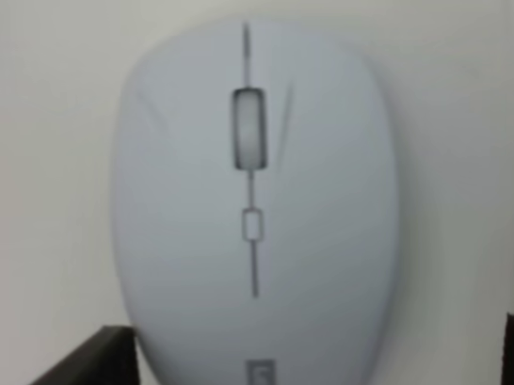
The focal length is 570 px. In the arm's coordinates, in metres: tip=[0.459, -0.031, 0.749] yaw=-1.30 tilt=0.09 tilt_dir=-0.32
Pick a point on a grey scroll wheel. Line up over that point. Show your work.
Grey scroll wheel: pixel (249, 129)
Spot straight below the gripper: (320, 346)
Gap right in the image ≈ -0.013 m
Gap up in the image ≈ 0.046 m
Image right, in the arm's axes = (cos(yaw), sin(yaw)) = (cos(-1.30), sin(-1.30)) = (0.267, -0.964)
Image up, in the arm's axes = (-sin(yaw), cos(yaw)) = (0.964, 0.267)
Move = gap right × image right + gap up × image up = -0.013 × (0.267, -0.964) + 0.046 × (0.964, 0.267) = (0.041, 0.025) m
Goal = tip + move = (0.459, -0.031) + (0.041, 0.025) = (0.500, -0.006) m
Distance to move = √(0.041² + 0.025²) = 0.048 m
Lined up before the move (within 0.02 m)? 0.048 ≥ 0.02, so no
